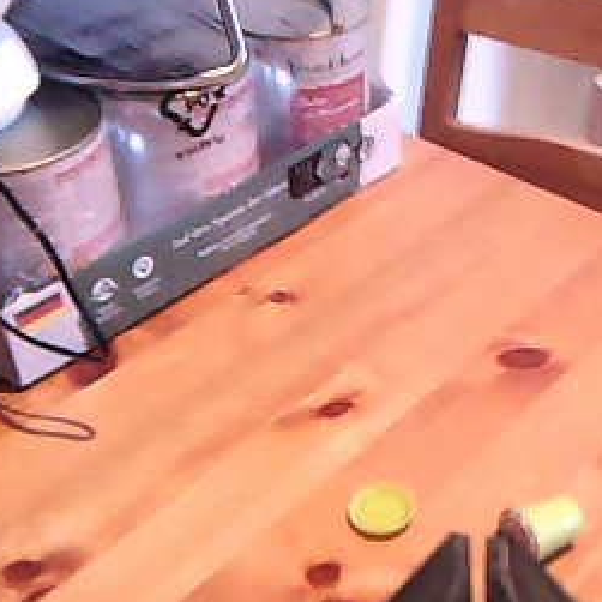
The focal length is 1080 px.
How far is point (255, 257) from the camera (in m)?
0.663
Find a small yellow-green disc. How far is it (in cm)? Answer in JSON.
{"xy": [384, 507], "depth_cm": 50.6}
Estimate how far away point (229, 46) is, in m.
0.606
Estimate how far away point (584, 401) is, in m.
0.573
